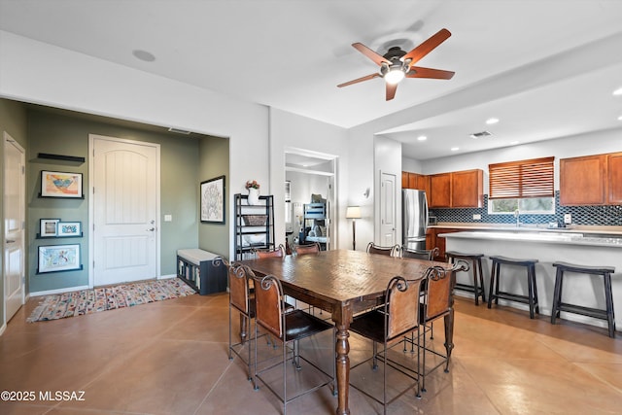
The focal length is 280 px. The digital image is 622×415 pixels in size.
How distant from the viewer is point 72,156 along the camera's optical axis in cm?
429

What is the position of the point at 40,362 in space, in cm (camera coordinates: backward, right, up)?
(-232, -224, -128)

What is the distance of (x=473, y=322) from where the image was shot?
10.4 feet

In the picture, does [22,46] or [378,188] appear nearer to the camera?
[22,46]

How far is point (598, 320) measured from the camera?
305 centimetres

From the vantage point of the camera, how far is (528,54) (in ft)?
9.81

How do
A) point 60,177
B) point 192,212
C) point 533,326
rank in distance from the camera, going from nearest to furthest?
point 533,326, point 60,177, point 192,212

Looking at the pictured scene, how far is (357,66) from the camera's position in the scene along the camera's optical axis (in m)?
3.25

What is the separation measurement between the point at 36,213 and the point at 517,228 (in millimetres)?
8159

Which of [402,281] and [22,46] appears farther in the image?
[22,46]

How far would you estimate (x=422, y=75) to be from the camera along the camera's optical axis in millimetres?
2873

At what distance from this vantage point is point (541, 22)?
248cm

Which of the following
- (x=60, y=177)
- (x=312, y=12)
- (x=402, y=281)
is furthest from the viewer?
(x=60, y=177)

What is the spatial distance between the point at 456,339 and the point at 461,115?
300 cm

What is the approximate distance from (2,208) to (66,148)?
1825 mm

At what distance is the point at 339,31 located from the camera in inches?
104

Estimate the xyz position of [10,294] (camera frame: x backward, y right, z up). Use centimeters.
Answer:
(-314, -336, -98)

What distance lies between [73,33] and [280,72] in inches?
81.0

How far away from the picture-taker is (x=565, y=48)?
2863mm

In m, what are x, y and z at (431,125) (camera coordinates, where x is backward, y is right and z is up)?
(-4.53, 1.93, 1.32)

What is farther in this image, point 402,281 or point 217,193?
point 217,193

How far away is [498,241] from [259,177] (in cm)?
358

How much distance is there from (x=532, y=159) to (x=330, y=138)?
13.3ft
